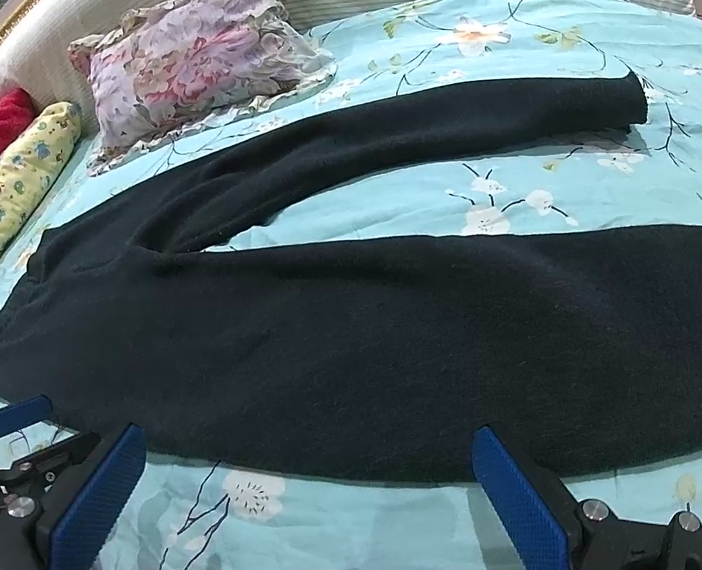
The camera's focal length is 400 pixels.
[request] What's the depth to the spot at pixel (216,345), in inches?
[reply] Approximately 8.4 in.
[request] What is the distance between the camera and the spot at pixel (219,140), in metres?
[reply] Its depth is about 0.468 m.
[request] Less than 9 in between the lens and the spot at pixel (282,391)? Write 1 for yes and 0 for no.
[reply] 1
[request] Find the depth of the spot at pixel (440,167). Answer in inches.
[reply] Somewhere near 10.6 in.
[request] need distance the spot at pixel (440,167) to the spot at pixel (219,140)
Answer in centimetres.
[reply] Roughly 32.2 cm in a straight line.
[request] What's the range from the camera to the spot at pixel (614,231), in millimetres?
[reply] That's 162 mm.
